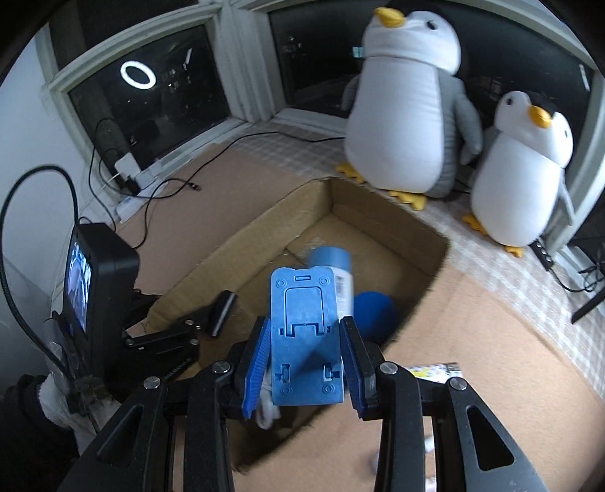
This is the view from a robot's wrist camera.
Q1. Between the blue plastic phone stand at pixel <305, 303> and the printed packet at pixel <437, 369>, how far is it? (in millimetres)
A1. Best guess: 152 mm.

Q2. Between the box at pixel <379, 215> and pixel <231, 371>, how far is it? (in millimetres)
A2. Best guess: 222 mm.

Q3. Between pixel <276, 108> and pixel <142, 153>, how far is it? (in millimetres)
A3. Best guess: 351 mm.

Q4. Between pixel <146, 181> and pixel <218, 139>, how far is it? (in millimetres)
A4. Best guess: 217 mm.

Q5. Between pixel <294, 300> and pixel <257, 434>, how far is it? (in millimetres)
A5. Best guess: 146 mm.

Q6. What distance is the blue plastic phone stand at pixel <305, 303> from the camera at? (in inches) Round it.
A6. Around 5 in.

